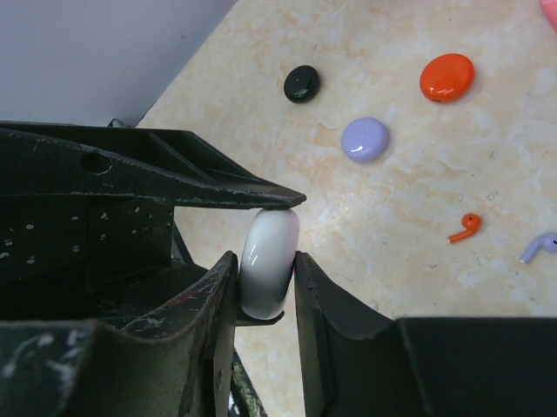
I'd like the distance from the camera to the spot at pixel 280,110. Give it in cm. 45.4 centimetres
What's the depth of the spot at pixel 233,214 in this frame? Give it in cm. 45.4 centimetres
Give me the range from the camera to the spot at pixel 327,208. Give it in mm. 382 millimetres
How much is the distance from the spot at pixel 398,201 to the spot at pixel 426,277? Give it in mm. 78 millimetres
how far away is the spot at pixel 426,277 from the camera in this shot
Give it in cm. 31.1 centimetres
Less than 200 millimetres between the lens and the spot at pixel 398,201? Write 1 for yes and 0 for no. 0
